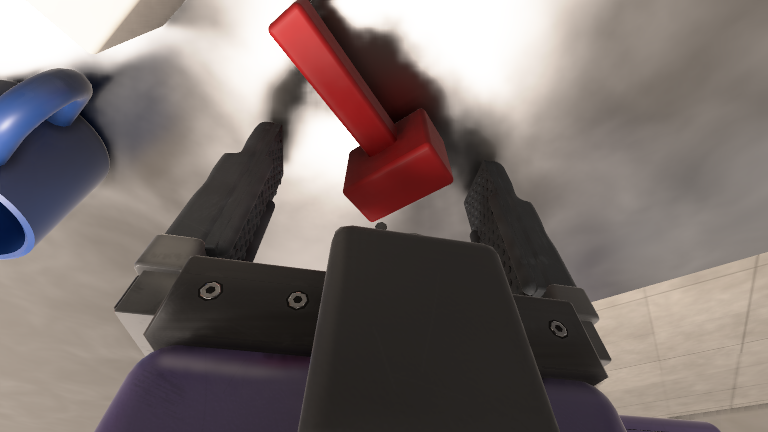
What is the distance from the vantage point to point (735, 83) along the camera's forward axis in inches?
5.31

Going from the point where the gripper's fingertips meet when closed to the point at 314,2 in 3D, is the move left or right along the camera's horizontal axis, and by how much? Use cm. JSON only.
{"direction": "left", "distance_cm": 2.4}

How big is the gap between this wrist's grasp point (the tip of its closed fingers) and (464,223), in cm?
6.7

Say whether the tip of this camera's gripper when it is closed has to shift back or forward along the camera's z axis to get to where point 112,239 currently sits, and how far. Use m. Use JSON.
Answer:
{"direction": "forward", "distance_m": 0.046}

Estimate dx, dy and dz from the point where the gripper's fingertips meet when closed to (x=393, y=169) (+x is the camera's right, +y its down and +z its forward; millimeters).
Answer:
(5, 7, -40)

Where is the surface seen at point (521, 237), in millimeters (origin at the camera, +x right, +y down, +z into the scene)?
(50, 8, 114)

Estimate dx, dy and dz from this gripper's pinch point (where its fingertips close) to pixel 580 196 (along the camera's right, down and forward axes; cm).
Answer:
(11.1, 1.3, 2.0)

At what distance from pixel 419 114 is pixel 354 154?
3.3cm

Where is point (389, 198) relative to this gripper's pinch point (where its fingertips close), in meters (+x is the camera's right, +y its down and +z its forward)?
(0.003, 0.017, -0.031)

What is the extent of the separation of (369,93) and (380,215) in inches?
1.89

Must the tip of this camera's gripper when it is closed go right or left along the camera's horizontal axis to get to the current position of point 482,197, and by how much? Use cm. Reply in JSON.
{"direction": "right", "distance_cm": 4.7}

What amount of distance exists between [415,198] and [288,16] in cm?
7.4

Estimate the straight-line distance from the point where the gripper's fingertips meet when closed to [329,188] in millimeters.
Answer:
35

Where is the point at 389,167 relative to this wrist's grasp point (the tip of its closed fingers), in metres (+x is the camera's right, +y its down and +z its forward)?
(0.003, 0.006, -0.040)

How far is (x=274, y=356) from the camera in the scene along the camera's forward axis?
0.195ft

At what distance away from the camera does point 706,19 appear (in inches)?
4.69

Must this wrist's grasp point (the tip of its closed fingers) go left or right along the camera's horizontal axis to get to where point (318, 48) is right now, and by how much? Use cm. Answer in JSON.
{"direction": "left", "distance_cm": 2.0}

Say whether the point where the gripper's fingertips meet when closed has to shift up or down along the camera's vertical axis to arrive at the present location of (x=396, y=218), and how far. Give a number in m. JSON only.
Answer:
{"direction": "down", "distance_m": 0.026}

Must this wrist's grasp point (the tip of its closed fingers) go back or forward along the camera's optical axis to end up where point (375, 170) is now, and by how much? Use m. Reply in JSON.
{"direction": "back", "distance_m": 0.037}

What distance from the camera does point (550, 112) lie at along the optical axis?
14.4 centimetres
